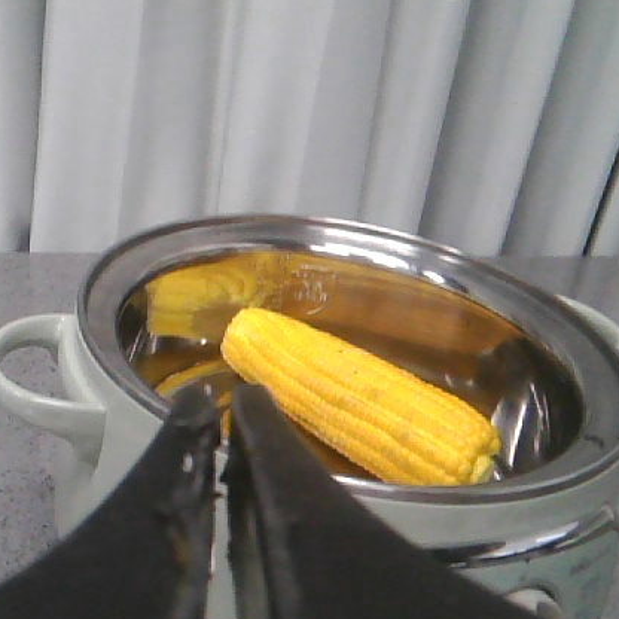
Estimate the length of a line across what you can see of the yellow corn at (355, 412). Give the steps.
Actual size ≈ 5.3 cm
Opposite edges: (336, 451), (382, 359)
Size in the image = sqrt((382 - 336)^2 + (451 - 359)^2) = 103 px
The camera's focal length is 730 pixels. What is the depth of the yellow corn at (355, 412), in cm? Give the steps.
Distance from the camera = focal length * actual size / size in the image = 730 * 5.3 / 103 = 37.6 cm
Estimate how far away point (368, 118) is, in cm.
70.3
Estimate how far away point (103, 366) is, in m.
0.276
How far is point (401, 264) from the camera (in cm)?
42.5
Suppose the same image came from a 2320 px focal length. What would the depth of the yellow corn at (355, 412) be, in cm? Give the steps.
Distance from the camera = focal length * actual size / size in the image = 2320 * 5.3 / 103 = 119.4 cm
